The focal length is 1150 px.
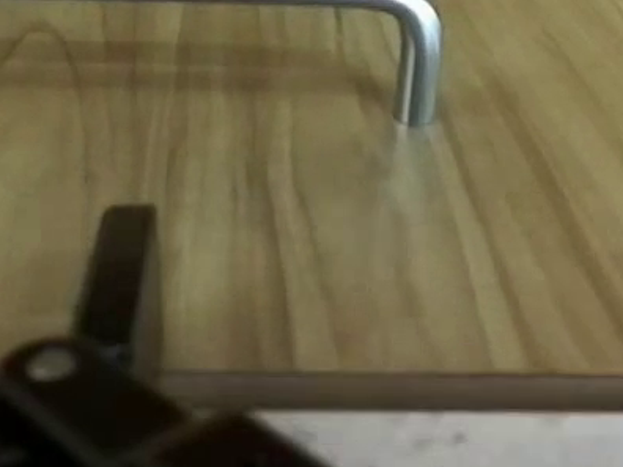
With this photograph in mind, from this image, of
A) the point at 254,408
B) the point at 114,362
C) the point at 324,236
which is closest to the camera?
the point at 114,362

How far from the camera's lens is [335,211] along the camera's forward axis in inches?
7.84

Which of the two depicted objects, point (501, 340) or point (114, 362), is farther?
point (501, 340)

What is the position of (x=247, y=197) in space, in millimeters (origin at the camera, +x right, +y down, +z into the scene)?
(-11, -6, 201)

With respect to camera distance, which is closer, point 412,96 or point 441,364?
point 441,364

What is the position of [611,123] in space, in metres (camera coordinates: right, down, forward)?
(0.060, -0.022, 0.233)

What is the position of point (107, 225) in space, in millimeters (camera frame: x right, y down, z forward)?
(-26, -1, 148)

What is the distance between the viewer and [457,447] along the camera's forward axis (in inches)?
5.94

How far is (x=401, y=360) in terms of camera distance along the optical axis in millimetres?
169

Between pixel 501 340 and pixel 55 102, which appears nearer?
pixel 501 340

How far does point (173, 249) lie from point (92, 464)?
9.1 centimetres

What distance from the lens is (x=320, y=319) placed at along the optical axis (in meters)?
0.175

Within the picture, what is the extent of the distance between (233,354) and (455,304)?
36 mm

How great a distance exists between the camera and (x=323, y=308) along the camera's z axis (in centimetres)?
17.7

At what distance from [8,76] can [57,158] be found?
3.3 cm

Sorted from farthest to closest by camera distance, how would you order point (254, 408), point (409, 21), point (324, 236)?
1. point (409, 21)
2. point (324, 236)
3. point (254, 408)

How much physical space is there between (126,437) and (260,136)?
0.124 m

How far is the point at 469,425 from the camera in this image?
0.154 m

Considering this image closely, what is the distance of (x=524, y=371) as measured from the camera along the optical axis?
0.169 metres

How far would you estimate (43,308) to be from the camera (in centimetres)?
17.2

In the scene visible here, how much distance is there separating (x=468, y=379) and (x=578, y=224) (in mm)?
48

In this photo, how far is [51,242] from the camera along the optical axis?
0.185 m

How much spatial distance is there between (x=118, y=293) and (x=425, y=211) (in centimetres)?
8.2
